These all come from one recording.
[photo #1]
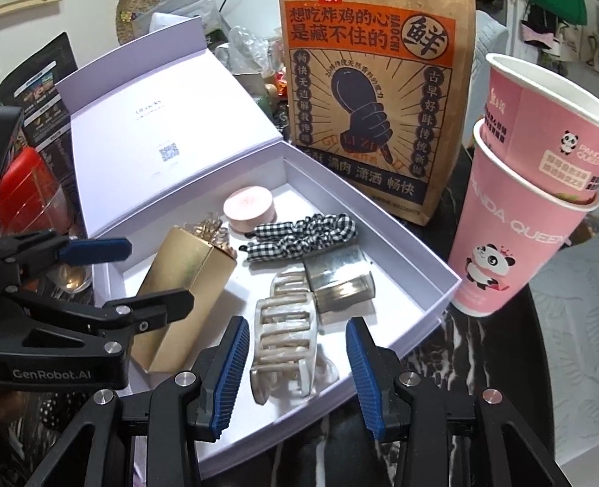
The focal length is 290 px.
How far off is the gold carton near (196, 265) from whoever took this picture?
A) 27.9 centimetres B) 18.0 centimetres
B
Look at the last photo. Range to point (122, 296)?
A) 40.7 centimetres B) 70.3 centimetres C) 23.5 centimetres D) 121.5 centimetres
C
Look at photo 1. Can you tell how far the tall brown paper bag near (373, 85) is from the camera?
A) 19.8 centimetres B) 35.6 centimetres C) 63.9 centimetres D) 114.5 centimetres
A
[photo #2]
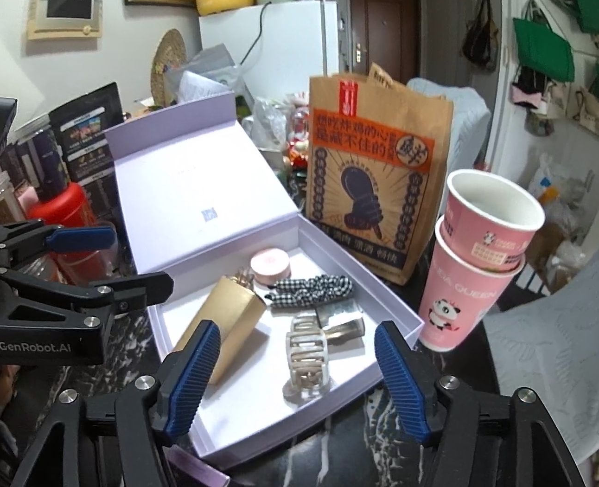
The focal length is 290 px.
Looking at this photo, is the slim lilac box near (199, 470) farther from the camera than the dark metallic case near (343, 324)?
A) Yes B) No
B
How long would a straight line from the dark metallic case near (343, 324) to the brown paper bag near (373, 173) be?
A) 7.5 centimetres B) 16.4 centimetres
B
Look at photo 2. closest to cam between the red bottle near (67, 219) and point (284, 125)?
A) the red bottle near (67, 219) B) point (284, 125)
A
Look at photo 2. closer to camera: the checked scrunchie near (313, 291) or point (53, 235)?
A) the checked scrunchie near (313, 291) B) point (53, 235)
B
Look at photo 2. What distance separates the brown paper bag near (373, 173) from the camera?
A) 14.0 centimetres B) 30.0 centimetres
B
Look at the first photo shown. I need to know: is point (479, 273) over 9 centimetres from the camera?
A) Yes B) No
A
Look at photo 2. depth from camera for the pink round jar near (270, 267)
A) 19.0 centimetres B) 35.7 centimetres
B
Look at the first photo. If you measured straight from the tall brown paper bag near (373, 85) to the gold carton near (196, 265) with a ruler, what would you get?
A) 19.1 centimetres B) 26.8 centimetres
A
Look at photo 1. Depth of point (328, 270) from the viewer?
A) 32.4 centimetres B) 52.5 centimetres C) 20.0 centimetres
C
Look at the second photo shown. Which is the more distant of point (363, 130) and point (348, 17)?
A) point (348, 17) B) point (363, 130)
A
